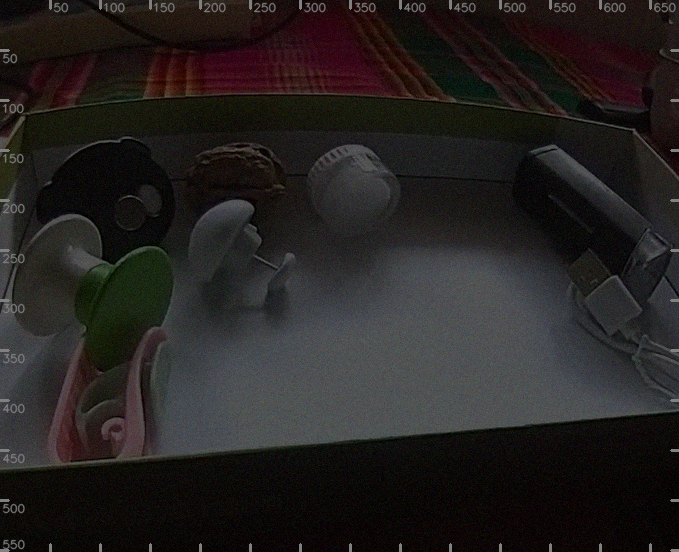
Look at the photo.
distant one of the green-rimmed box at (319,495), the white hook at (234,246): white hook
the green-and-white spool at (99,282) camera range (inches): 6
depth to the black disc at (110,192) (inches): 7
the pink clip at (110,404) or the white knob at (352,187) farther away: white knob
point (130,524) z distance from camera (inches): 4
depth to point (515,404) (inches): 6
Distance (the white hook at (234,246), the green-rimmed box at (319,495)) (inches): 3
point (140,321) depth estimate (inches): 6
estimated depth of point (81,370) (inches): 5
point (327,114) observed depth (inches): 9
